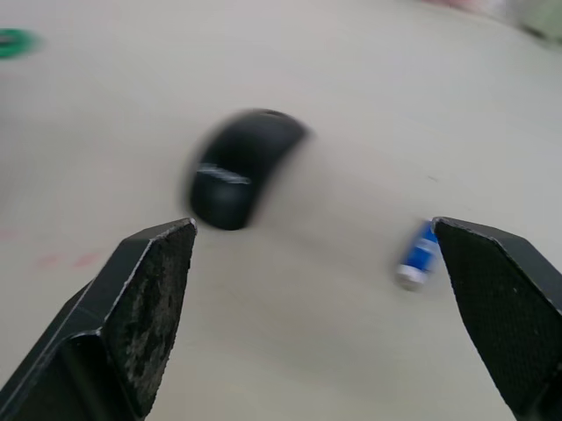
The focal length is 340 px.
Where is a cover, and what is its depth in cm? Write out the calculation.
Position in the image: (242, 167)
Edges: (208, 143), (267, 182)
Apparent size = √((267 - 208)² + (182 - 143)²) = 71 px
Real size ≈ 4.9 cm
Depth = focal length · real size / apparent size = 340 · 4.9 / 71 = 23.5 cm
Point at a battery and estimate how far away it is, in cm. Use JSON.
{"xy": [418, 254], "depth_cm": 20.2}
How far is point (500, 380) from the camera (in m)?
0.071
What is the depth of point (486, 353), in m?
0.075
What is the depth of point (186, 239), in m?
0.094
